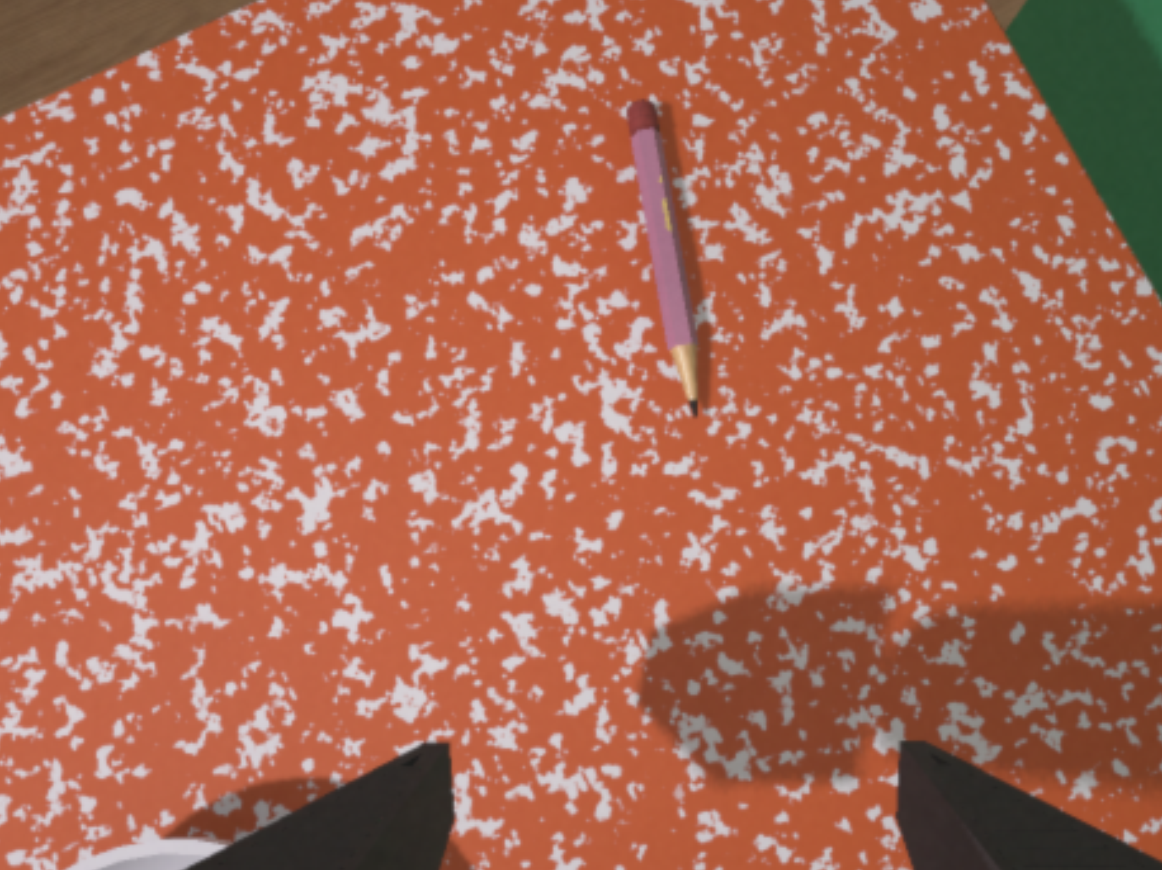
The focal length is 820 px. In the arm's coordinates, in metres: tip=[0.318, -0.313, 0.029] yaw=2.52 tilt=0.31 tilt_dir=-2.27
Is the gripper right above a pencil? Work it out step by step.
Pencil: at (665, 244)
Where the gripper would land: (667, 718)
Error right in the picture ~ 0.000 m
Error up in the picture ~ 0.123 m
Picture right, in the arm's axes = (cos(yaw), sin(yaw)) = (cos(2.52), sin(2.52)) = (-0.813, 0.582)
Picture up, in the arm's axes = (-sin(yaw), cos(yaw)) = (-0.582, -0.813)
Move = error right * picture right + error up * picture up = 0.000 * (-0.813, 0.582) + 0.123 * (-0.582, -0.813) = (-0.072, -0.100) m
Target = tip + move = (0.318, -0.313) + (-0.072, -0.100) = (0.246, -0.413) m
Length of the move = sqrt((-0.072)**2 + (-0.100)**2) = 0.123 m
Lined up (within 0.02 m)? 0.123 >= 0.02, so no
